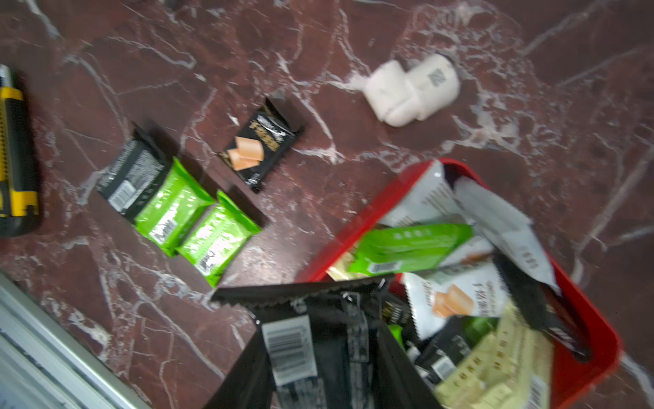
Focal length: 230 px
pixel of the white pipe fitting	column 412, row 92
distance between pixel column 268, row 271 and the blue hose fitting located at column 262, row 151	not in view
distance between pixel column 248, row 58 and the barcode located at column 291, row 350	23 cm
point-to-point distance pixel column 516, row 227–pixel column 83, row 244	39 cm
